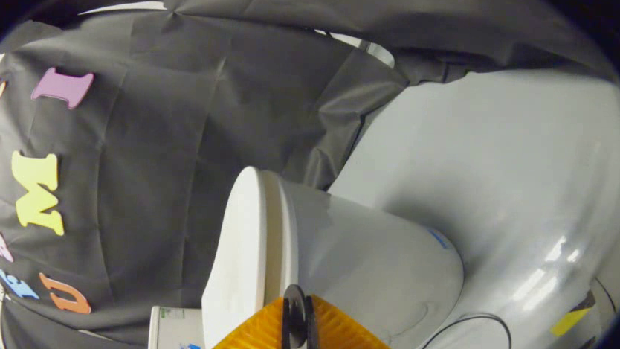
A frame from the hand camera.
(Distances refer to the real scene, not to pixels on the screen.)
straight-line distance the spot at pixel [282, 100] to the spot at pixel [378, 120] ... 376 millimetres
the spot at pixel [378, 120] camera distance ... 790 millimetres
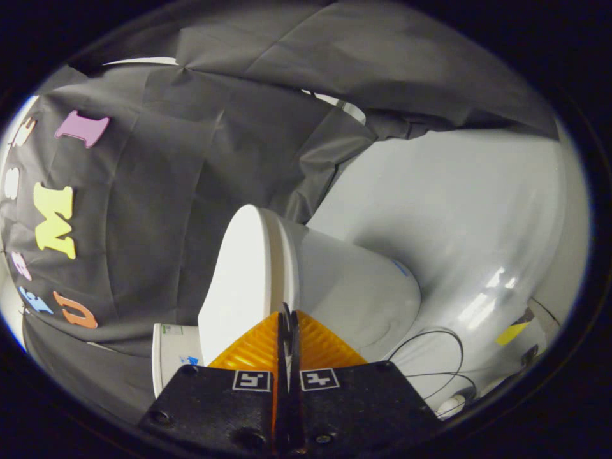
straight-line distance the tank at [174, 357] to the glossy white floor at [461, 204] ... 841 millimetres
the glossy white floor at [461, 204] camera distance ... 360 millimetres
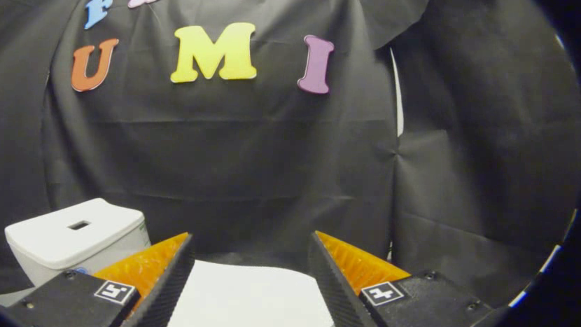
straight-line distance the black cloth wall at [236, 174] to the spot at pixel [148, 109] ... 561 millimetres
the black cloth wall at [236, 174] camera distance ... 1014 millimetres
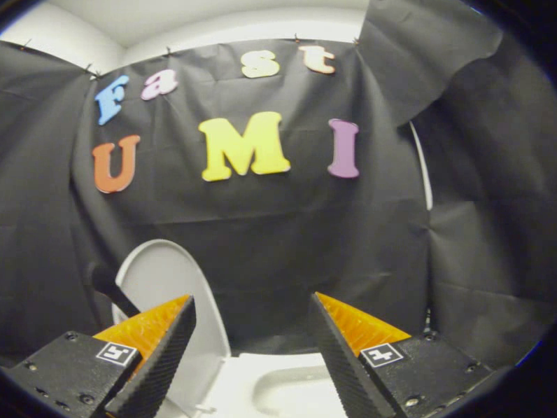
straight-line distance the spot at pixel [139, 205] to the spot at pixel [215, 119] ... 638 millimetres
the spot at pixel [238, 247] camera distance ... 1022 millimetres
